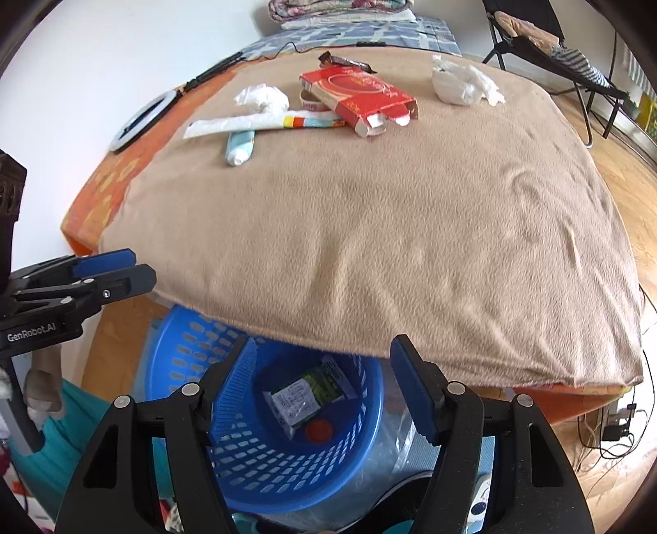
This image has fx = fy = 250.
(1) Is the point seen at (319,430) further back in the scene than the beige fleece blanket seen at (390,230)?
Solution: Yes.
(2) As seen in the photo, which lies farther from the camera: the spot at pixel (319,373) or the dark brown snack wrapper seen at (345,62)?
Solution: The spot at pixel (319,373).
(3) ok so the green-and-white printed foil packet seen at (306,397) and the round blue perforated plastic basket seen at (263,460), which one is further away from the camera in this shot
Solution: The green-and-white printed foil packet.
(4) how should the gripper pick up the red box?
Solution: grip it gently across its narrow sides so the thin cardboard doesn't get crushed.
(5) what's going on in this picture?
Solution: a black gripper is in front of a bed with a beige blanket, with a red box, a tube and some crumpled white items on top and a blue basket on the floor below.
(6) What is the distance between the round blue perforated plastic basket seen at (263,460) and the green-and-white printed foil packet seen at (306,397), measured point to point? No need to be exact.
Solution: 0.14 meters.
